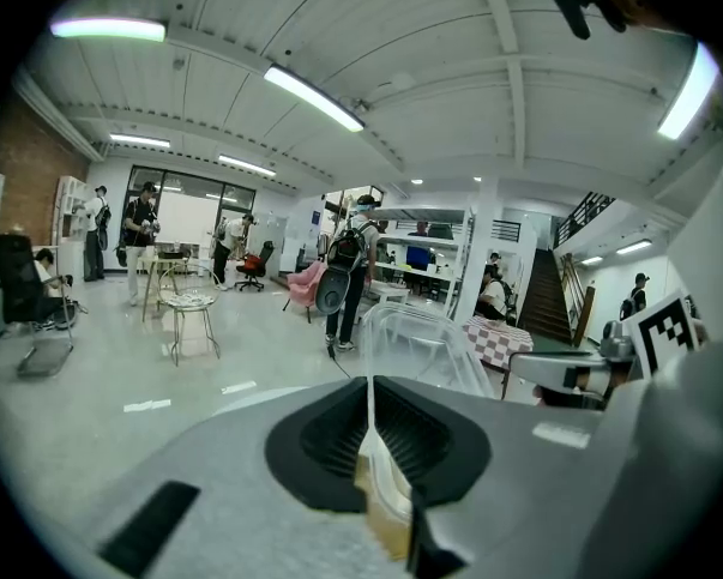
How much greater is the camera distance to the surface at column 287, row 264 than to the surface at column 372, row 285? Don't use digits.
nine feet

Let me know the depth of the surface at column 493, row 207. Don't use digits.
seven feet

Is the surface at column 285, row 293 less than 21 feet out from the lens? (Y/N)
Y

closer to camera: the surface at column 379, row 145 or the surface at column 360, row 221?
the surface at column 360, row 221

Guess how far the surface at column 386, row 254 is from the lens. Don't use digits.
nine feet

